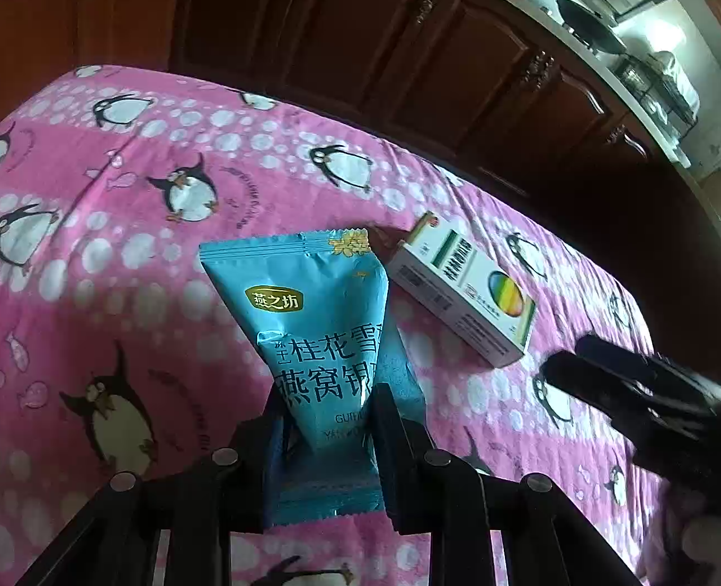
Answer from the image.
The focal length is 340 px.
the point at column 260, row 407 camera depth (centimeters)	14.4
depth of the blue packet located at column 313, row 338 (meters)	0.116
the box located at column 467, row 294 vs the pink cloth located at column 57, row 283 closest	pink cloth
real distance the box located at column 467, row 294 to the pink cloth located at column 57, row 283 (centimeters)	22.7
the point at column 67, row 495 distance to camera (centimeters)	8.5
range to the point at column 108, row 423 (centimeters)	11.0
